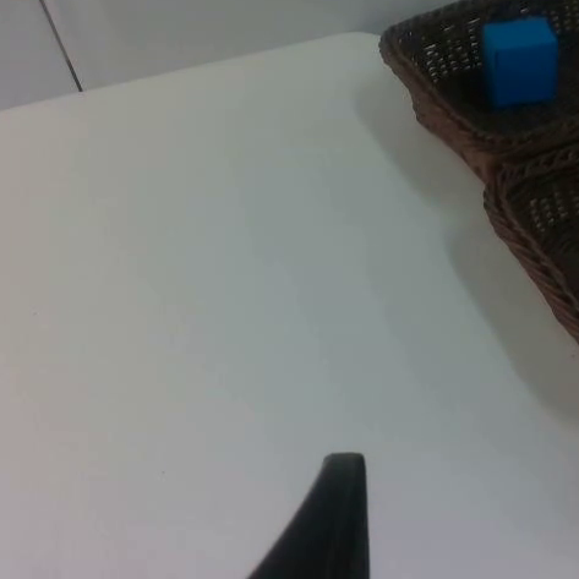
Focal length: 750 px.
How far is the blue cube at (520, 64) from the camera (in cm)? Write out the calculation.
Real size ≈ 6.6 cm
Opposite edges: (515, 21), (526, 103)
Apparent size = sqrt((526 - 515)^2 + (103 - 21)^2) = 83 px
Depth = focal length * real size / apparent size = 750 * 6.6 / 83 = 59.6 cm
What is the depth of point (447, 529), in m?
0.411
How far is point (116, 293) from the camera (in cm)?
54.7
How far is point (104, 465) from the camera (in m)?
0.454
